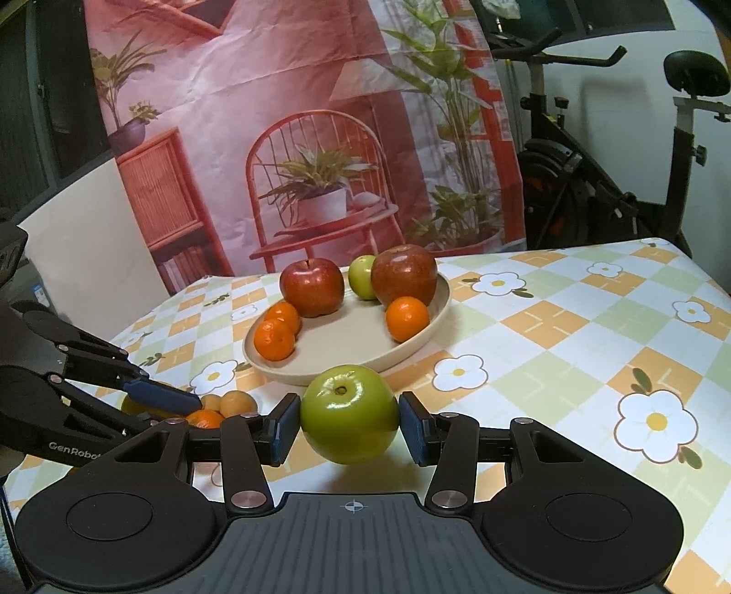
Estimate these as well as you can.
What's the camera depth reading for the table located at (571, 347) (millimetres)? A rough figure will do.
206 millimeters
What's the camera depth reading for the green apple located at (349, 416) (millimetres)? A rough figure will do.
128 millimeters
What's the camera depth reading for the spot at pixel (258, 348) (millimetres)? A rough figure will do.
290 millimeters
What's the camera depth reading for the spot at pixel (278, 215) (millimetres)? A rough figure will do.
915 millimeters
